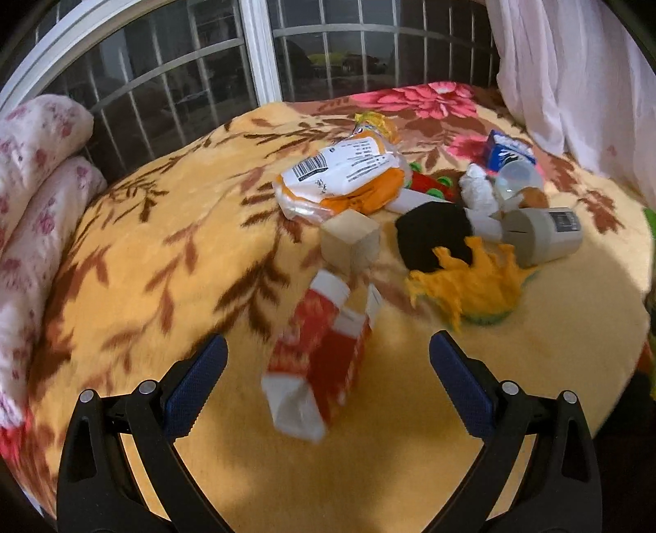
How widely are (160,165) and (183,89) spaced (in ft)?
0.886

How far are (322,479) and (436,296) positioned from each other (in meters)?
0.115

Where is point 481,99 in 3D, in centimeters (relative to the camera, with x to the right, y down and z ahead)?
(44.6, -49.1, 51.8)

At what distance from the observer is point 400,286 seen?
0.173m

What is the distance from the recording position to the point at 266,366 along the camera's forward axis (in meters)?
0.135

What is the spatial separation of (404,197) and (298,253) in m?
0.116

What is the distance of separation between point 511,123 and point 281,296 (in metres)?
0.689

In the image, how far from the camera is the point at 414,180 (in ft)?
0.827

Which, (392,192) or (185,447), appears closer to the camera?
(185,447)

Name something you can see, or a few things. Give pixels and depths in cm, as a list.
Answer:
- red carton (320, 361): 11.1 cm
- blanket (143, 266): 21.0 cm

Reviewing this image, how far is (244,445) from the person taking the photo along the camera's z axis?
0.100 meters

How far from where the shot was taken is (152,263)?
211mm

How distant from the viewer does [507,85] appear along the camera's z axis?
368 millimetres

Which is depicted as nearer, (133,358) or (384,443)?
(384,443)

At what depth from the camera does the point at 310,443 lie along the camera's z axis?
0.330 feet

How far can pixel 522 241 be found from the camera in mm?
160

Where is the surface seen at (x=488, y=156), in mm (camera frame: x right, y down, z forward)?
(235, -163, 294)

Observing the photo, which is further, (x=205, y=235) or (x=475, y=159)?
(x=475, y=159)
